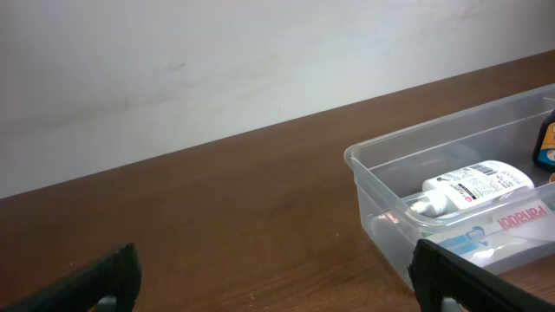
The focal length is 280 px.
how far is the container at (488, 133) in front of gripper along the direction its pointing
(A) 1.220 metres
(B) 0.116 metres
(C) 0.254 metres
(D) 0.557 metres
C

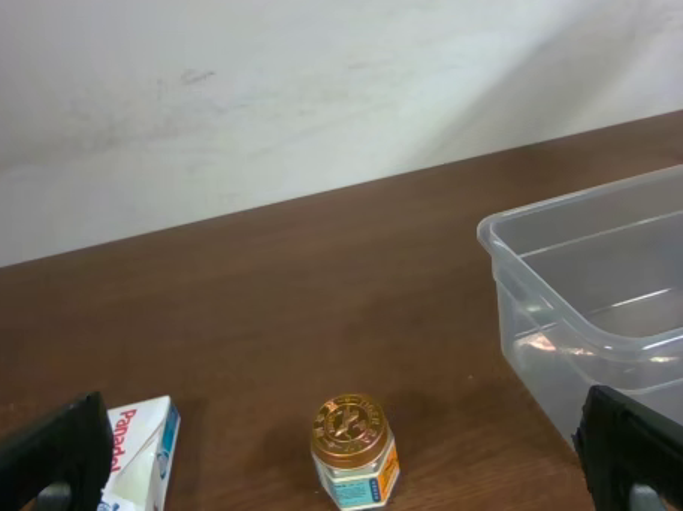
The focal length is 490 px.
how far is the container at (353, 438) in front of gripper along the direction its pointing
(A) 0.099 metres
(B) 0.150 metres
A

